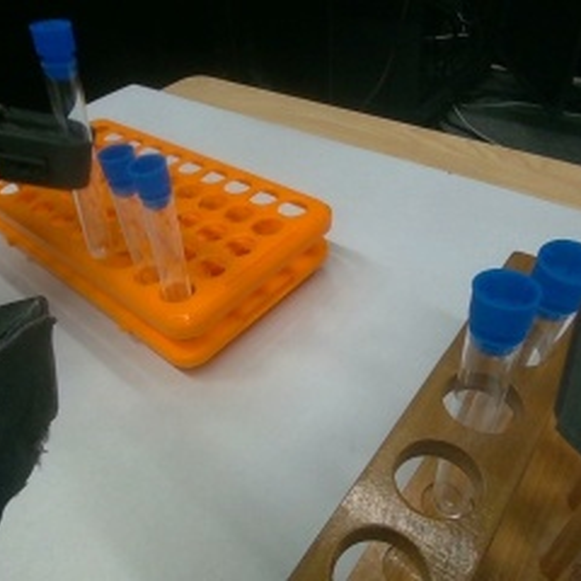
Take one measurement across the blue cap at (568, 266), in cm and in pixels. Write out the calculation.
True span ~ 2.0 cm
Endpoints: (568, 240), (568, 313)
Span in the image = 313 - 240 = 73 px
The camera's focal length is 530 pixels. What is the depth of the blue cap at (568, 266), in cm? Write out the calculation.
Depth = focal length * true span / span in the image = 530 * 2.0 / 73 = 14.5 cm
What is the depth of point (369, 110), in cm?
155.7
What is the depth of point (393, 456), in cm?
14.5
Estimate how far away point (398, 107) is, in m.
1.568
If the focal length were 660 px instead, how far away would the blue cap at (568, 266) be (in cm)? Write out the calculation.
Depth = focal length * true span / span in the image = 660 * 2.0 / 73 = 18.1 cm
